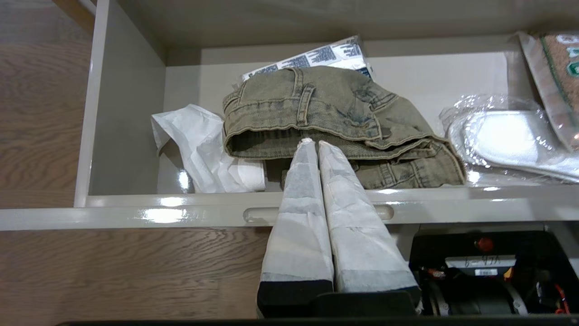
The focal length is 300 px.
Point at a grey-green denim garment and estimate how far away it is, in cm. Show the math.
Location: (322, 103)
Endpoints: (225, 97), (454, 152)
Size in the image = √((454 - 225)² + (152 - 97)²) = 236 px
Real size ≈ 27.7 cm
Depth = focal length · real size / size in the image = 300 · 27.7 / 236 = 35.2 cm
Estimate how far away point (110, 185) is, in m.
0.37
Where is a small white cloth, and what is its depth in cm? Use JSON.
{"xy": [222, 173], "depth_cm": 40.0}
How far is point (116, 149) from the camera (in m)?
0.38
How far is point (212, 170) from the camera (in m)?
0.40
